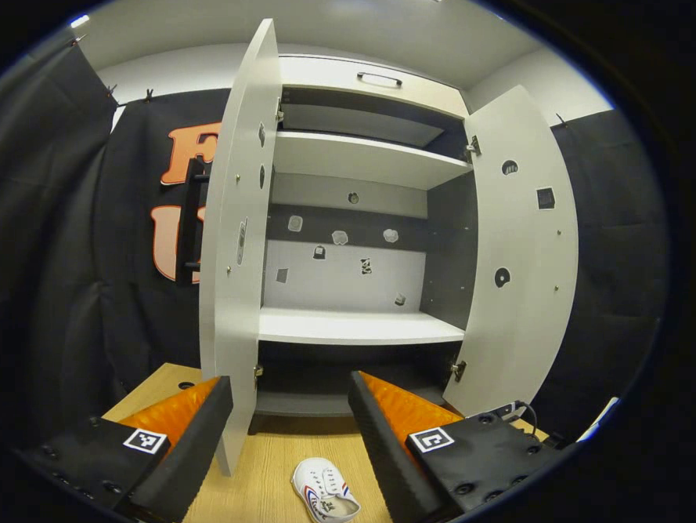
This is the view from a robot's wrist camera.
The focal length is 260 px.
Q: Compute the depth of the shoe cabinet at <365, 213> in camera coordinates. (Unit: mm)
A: roughly 662 mm
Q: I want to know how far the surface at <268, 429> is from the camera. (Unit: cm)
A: roughly 45.2 cm
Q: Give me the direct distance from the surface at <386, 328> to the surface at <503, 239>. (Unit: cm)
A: roughly 30.8 cm
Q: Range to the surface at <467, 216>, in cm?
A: roughly 52.7 cm
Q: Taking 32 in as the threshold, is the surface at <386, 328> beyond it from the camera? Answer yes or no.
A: no
